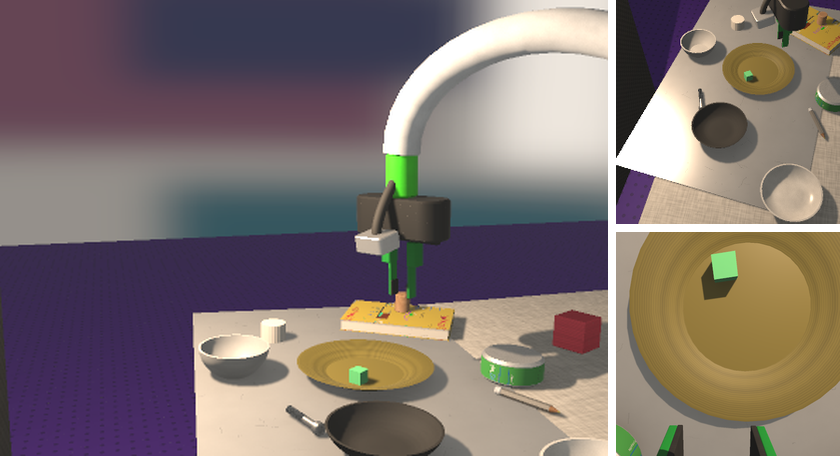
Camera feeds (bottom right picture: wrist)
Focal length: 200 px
Is the cube higher or lower than the gripper's aim point in the wrist camera, and by what distance? 8.5 cm up
find the forward offset of the cube from the fingertips along the gripper's axis 8.6 cm
What's the left-right separation from the fingertips to the cube? 0.6 cm to the right
